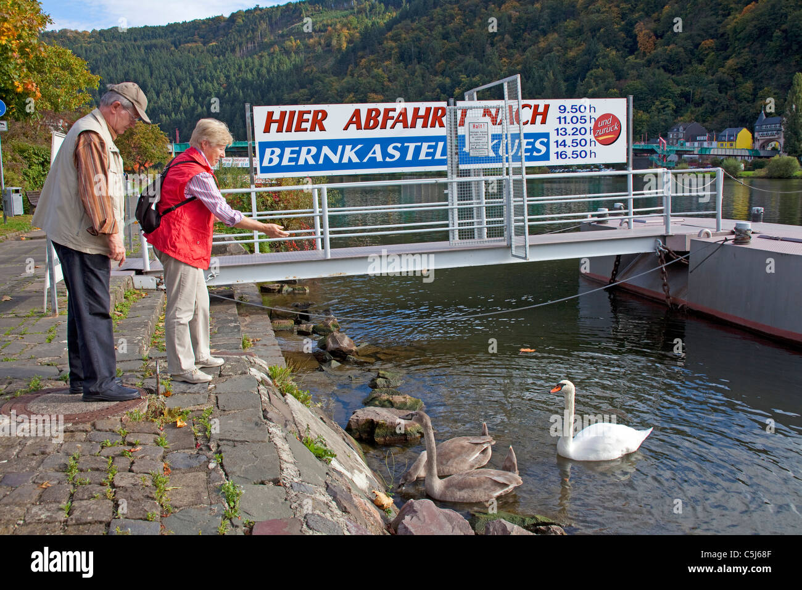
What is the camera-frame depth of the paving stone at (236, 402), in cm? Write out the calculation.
Edge pixels: (217, 402), (260, 399)
Physical size parallel to the image plane ≈ 34.5 cm
Apparent size = √((260 − 217)² + (402 − 399)²) = 43 px
Focal length ≈ 660 px
Depth = focal length × physical size / apparent size = 660 × 34.5 / 43 = 529.5 cm
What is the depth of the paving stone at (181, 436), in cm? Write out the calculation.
Edge pixels: (166, 437), (194, 437)
Physical size parallel to the image plane ≈ 19.6 cm
Apparent size = 194 − 166 = 28 px
Depth = focal length × physical size / apparent size = 660 × 19.6 / 28 = 462.0 cm
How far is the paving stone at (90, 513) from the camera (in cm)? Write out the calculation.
Edge pixels: (68, 517), (112, 515)
Physical size parallel to the image plane ≈ 23.7 cm
Apparent size = √((112 − 68)² + (517 − 515)²) = 44 px
Depth = focal length × physical size / apparent size = 660 × 23.7 / 44 = 355.5 cm
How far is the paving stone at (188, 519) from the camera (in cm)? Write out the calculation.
Edge pixels: (162, 521), (221, 521)
Physical size parallel to the image plane ≈ 31.8 cm
Apparent size = 221 − 162 = 59 px
Depth = focal length × physical size / apparent size = 660 × 31.8 / 59 = 355.7 cm
